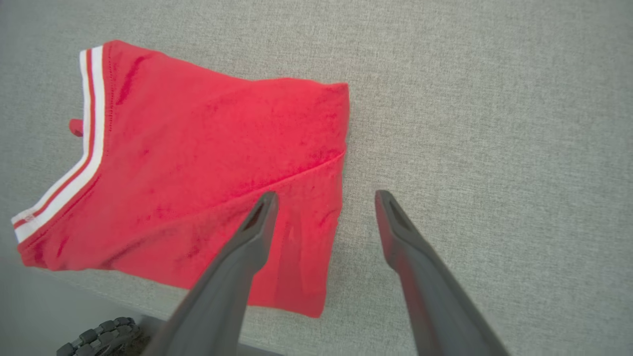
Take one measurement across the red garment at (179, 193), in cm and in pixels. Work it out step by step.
Actual size ≈ 14.6 cm
Endpoints: (164, 283), (202, 68)
Size in the image = sqrt((202 - 164)^2 + (283 - 68)^2) = 218 px
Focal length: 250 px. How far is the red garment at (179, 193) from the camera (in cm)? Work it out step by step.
Depth = focal length * actual size / size in the image = 250 * 14.6 / 218 = 16.7 cm
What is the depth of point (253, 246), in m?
0.081
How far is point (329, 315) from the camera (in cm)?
17.5
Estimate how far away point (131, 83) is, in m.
0.175
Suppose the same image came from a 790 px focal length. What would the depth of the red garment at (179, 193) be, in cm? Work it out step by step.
Depth = focal length * actual size / size in the image = 790 * 14.6 / 218 = 52.9 cm
